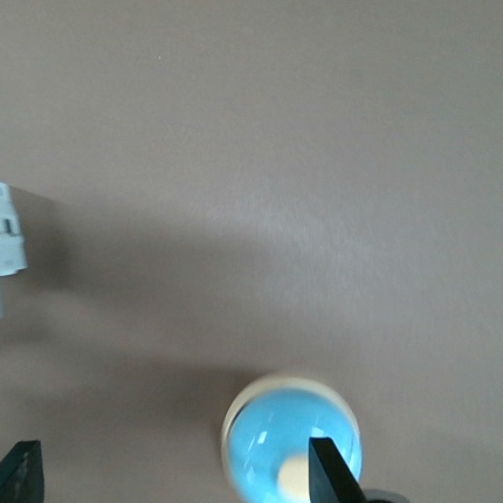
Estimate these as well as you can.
The blue bell at (x=289, y=452) on the left side of the tool? (yes/no)

no

the depth at the blue bell at (x=289, y=452)? Round it. Tell me briefly.

About 19cm.

Looking at this wrist-camera photo, should the end effector go up or down to be pointed right at the blue bell at (x=289, y=452)? Tell me briefly.

Down, as the camera sees it.

